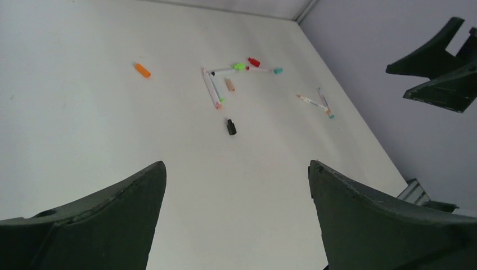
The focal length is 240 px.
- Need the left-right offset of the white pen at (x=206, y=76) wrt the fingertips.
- left 73 millimetres
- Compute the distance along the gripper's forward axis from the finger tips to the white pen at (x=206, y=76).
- 368 millimetres
